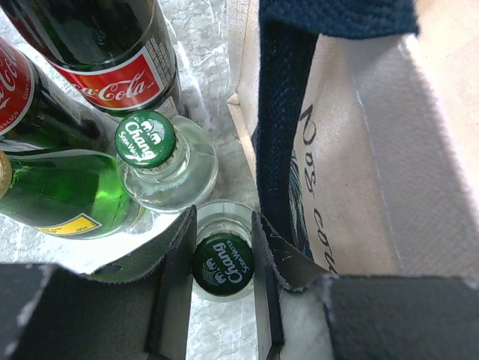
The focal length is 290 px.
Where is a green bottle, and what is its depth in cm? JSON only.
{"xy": [68, 195], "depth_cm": 16.1}
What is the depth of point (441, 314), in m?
0.03
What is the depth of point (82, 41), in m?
0.12
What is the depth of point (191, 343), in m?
0.28
